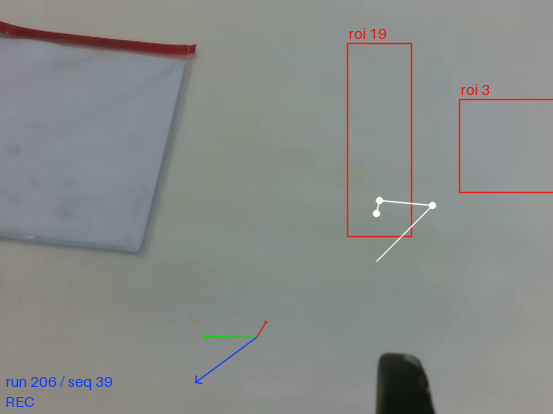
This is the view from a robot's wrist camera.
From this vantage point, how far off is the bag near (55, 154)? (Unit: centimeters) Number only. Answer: 56.8
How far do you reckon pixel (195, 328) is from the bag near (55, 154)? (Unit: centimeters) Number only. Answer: 20.6
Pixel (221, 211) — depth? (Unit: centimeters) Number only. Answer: 54.6
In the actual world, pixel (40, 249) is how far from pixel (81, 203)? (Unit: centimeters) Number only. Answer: 5.1
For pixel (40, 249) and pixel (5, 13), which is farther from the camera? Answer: pixel (5, 13)
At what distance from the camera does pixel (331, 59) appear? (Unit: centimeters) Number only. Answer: 64.8
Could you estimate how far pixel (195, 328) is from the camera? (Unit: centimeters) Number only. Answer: 48.9
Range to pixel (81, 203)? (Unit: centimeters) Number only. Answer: 54.3
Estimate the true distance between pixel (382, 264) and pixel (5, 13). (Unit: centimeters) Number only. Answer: 45.0
